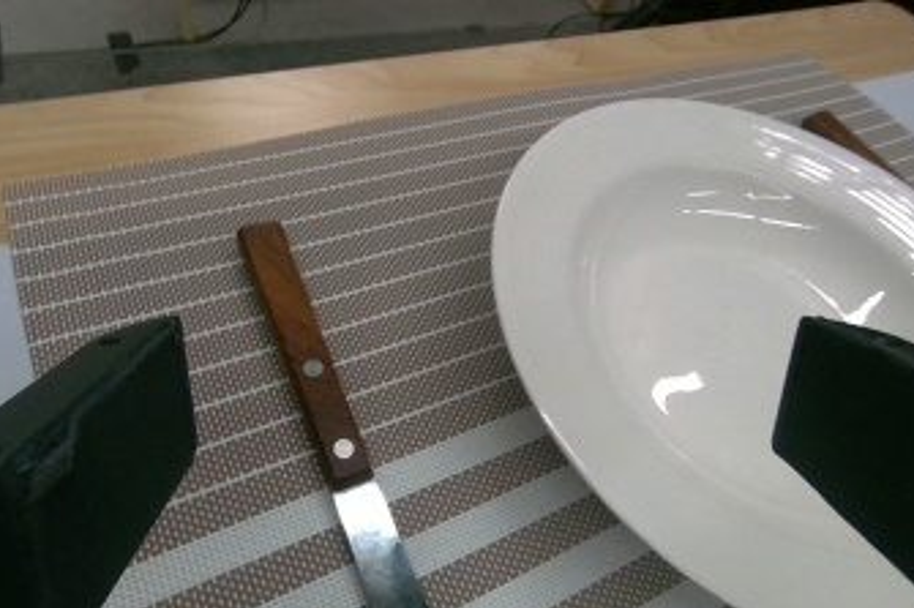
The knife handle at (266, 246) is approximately 0.5 inches in width.
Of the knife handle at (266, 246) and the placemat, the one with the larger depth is the knife handle.
